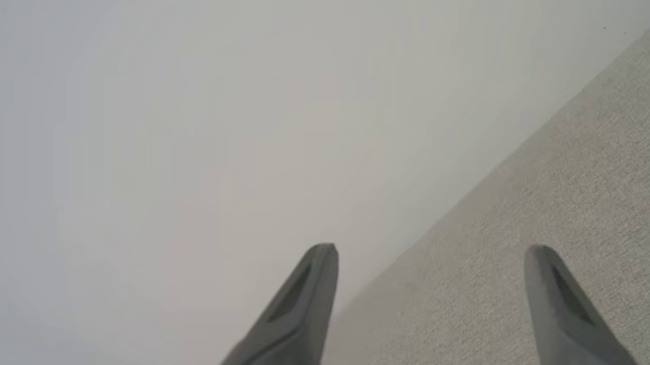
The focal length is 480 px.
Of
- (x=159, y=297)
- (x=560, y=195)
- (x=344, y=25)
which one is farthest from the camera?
(x=159, y=297)

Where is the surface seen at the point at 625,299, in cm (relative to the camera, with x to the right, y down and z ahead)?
(13.7, 5.5, 19.9)

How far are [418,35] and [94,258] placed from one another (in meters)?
0.625

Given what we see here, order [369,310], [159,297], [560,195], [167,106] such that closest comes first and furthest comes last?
[560,195] → [369,310] → [167,106] → [159,297]

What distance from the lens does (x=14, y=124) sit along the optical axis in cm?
73.7

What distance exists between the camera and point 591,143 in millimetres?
297

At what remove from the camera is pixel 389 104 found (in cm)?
61.7

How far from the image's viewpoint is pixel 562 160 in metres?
0.317

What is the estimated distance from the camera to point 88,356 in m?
0.995

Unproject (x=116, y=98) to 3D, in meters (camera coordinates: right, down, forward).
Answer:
(-0.265, -0.109, 0.685)

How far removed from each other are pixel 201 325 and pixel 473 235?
649mm

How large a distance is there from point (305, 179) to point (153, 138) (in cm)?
20.8

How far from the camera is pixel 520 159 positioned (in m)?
0.390

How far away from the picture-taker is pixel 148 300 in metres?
0.882

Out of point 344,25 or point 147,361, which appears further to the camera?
point 147,361

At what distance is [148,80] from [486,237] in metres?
0.494

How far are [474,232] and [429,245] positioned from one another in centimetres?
8.7

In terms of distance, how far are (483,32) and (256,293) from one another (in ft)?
1.791

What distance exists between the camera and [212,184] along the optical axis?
28.75 inches

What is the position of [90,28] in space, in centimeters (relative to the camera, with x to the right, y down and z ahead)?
(-27.8, -18.7, 64.0)

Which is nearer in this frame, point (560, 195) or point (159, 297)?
point (560, 195)

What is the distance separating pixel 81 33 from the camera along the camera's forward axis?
64.5 centimetres

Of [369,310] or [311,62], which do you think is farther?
[311,62]
